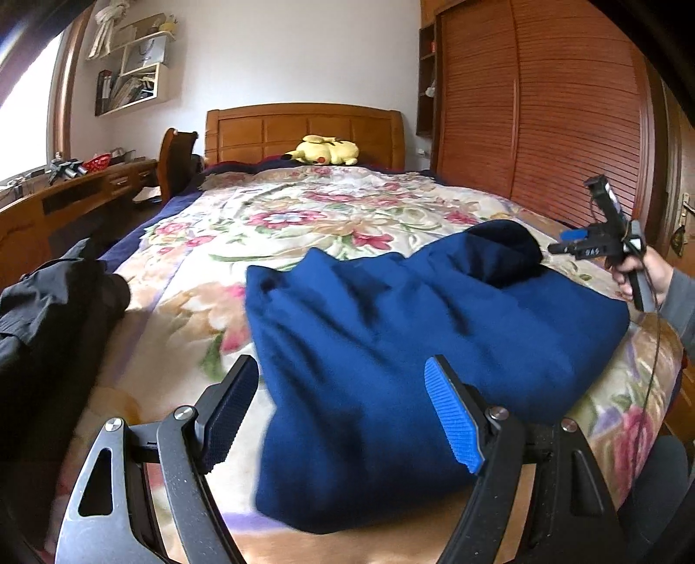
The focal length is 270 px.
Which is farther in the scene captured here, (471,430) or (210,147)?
(210,147)

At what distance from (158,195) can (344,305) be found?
136.2cm

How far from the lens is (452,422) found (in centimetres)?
7.8

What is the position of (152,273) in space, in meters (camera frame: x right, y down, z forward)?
(-0.317, -0.033, 0.374)

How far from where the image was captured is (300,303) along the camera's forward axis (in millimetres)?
257

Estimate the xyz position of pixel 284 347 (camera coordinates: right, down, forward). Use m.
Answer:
(-0.040, 0.040, 0.193)

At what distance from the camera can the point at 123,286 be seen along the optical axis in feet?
0.86

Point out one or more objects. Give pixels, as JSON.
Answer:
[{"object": "blue garment", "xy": [426, 330]}]

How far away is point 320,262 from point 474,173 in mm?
1325

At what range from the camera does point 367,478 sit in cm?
9.8

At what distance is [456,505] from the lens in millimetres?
109

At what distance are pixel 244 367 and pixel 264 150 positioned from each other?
1801 mm

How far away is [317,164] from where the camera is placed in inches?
57.20

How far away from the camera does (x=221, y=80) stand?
129.5cm

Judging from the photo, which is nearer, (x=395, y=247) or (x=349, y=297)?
(x=349, y=297)

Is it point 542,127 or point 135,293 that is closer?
point 135,293

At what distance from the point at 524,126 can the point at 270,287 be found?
1254 mm

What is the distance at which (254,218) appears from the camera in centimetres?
64.6
